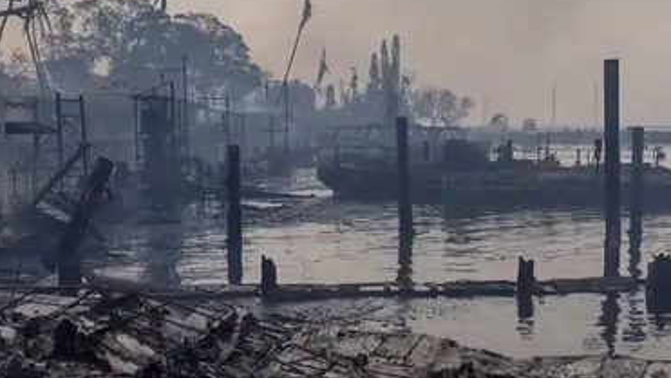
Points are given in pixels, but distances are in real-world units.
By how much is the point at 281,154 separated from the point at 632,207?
35.7m

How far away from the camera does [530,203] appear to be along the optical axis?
1999 inches

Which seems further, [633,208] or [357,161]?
[357,161]

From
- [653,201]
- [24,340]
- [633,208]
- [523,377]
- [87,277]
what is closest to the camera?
[523,377]

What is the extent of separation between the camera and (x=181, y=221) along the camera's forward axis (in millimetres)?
41129

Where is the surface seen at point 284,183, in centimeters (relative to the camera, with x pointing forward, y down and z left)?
(6402, -36, 349)

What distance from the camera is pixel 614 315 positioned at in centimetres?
2286

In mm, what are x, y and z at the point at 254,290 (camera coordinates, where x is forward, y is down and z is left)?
(23847, 2633, 2102)

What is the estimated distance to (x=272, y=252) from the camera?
114 ft

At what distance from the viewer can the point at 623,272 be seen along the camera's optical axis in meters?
31.4

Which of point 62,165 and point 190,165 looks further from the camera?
point 190,165

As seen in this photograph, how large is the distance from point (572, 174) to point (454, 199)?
7.08 m

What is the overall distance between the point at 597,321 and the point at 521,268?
94.4 inches

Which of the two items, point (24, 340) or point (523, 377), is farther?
point (24, 340)

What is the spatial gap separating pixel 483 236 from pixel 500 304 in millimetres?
16165

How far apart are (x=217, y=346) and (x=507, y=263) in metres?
18.7

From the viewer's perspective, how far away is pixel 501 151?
5613cm

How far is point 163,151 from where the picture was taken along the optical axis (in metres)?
45.0

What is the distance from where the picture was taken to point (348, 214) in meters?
46.6

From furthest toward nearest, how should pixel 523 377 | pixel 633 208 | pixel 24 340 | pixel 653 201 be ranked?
pixel 653 201 > pixel 633 208 > pixel 24 340 > pixel 523 377

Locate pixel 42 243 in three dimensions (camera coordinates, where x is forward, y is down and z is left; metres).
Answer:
(31.14, 1.82, 9.72)

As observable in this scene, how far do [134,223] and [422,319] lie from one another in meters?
21.0

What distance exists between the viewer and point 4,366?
15.3m
